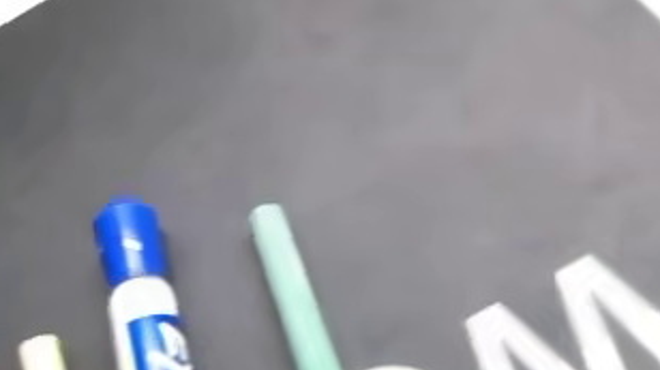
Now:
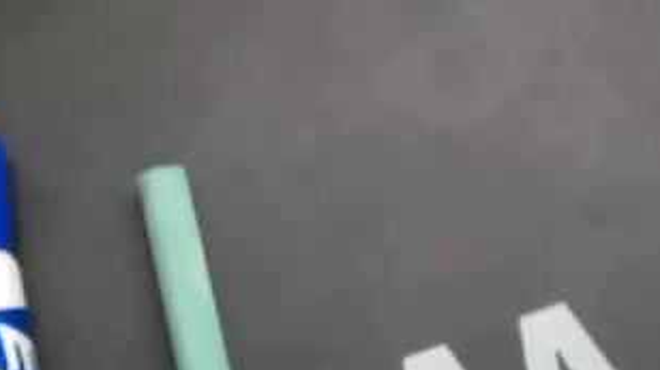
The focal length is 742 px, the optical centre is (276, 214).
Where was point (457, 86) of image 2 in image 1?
[474, 120]
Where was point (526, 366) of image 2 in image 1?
[567, 308]
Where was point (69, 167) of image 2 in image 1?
[200, 227]
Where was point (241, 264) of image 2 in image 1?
[330, 271]
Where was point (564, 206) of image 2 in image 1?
[574, 186]
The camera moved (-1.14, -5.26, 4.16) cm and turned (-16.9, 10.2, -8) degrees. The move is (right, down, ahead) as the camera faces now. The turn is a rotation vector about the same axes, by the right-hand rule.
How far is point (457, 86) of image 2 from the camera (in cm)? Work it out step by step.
Same point in image 1: (474, 120)
Lens distortion: small
Corrected for the turn = (474, 120) rotated by (16.9, -10.2, 8) degrees = (374, -89)
Shift in y = -89 - 86 = -175 px
Pixels from centre = -89 - 214 = -303 px
Depth = (focal length · move down - pixels from centre · move ahead) / shift = (742 · (-5.26) - (-303) · 4.16) / (-175) = (-3902.92 - (-1260.48)) / (-175) = -2642.44 / (-175) = 15.1 cm
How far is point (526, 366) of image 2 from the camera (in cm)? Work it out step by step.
Same point in image 1: (567, 308)
Lens distortion: small
Corrected for the turn = (567, 308) rotated by (16.9, -10.2, 8) degrees = (423, 117)
Shift in y = 117 - 366 = -249 px
Pixels from centre = 117 - 214 = -97 px
Depth = (focal length · move down - pixels from centre · move ahead) / shift = (742 · (-5.26) - (-97) · 4.16) / (-249) = (-3902.92 - (-403.52)) / (-249) = -3499.4 / (-249) = 14.1 cm
